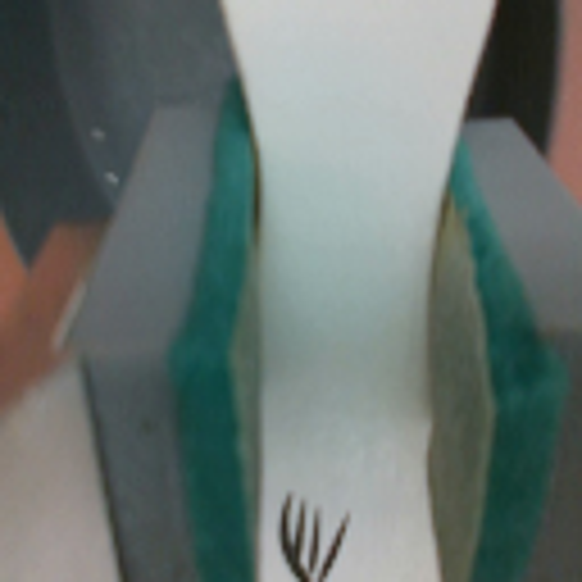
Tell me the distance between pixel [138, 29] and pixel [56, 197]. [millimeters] 47 mm.
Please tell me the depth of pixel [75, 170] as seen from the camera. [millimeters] 176 mm.
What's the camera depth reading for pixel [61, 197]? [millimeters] 178 mm.
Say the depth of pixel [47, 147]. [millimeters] 173 mm.
